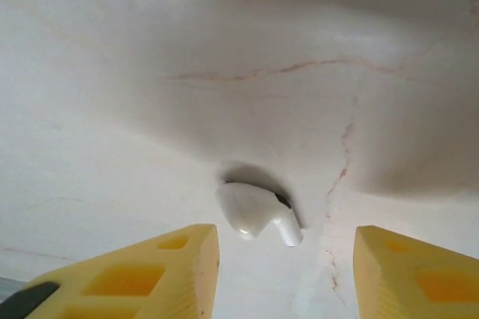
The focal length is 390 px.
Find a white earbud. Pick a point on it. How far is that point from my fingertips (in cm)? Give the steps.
Where the fingertips would meet: pixel (286, 242), depth ≈ 9.4 cm
White earbud: pixel (250, 207), depth ≈ 9.8 cm
Forward = object depth − fingertip depth = 9.8 − 9.4 = 0.4 cm
Right of the fingertips ≈ -0.9 cm
Down from the fingertips ≈ -0.8 cm
Distance = √(forward² + right² + down²) = √(0.4² + (-0.9)² + (-0.8)²) = 1.3 cm
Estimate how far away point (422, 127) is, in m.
0.077
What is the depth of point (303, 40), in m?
0.066
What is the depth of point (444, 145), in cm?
7.9
